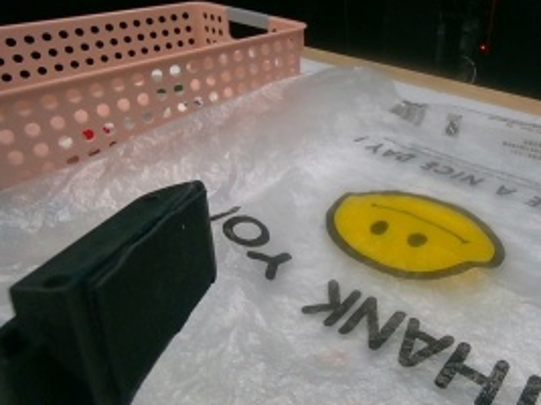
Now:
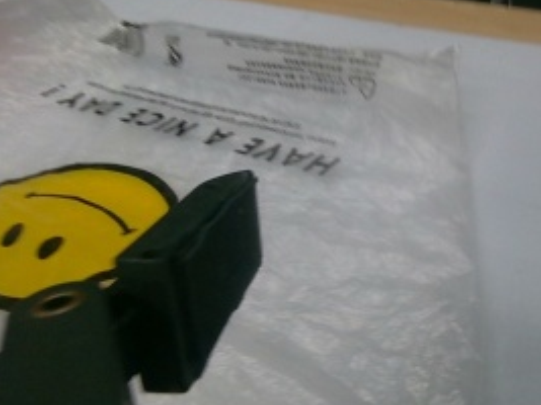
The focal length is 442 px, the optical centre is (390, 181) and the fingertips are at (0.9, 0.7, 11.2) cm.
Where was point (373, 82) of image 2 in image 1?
out of view
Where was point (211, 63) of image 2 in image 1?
[486, 138]
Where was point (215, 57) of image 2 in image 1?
[492, 134]
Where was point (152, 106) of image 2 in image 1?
[441, 161]
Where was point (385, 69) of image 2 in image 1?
out of view
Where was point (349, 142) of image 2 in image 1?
out of view
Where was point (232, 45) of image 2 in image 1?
[513, 128]
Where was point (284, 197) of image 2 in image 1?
out of view
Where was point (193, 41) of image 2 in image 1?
[473, 121]
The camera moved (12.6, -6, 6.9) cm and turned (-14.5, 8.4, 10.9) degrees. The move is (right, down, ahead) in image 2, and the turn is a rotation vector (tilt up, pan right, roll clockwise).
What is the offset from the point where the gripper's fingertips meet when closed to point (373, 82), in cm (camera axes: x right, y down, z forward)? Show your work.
Same point in image 1: out of view, so can't triangulate
Estimated depth ≈ 23.8 cm
Right of the camera = (x - centre x) · depth / focal length = (373 - 390) · 23.8 / 442 = -0.9 cm
Down from the camera = (y - centre y) · depth / focal length = (82 - 181) · 23.8 / 442 = -5.3 cm
Offset = (right, down, depth) - fingertips = (-0.9, -5.3, 23.8) - (0.9, 0.7, 11.2) = (-1.8, -6.0, 12.6) cm
If I closed now, would that point be between the fingertips? no
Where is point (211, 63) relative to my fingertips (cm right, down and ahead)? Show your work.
Same point in image 1: (486, 138)
Lens distortion: small
Corrected for the turn = (486, 138) rotated by (14.5, -8.4, -10.9) degrees = (403, 10)
Disparity in x = 403 - 211 = 192 px
Pixels from centre = 403 - 390 = 13 px
Depth = (focal length · move right - pixels from centre · move ahead) / disparity = (442 · 12.6 - 13 · 6.9) / 192 = (5569.2 - 89.7) / 192 = 5479.5 / 192 = 28.5 cm
Right of the camera = (x - centre x) · depth / focal length = (211 - 390) · 28.5 / 442 = -11.5 cm
Down from the camera = (y - centre y) · depth / focal length = (63 - 181) · 28.5 / 442 = -7.6 cm
Offset = (right, down, depth) - fingertips = (-11.5, -7.6, 28.5) - (0.9, 0.7, 11.2) = (-12.4, -8.3, 17.3) cm
If I closed now, would that point be between the fingertips? no
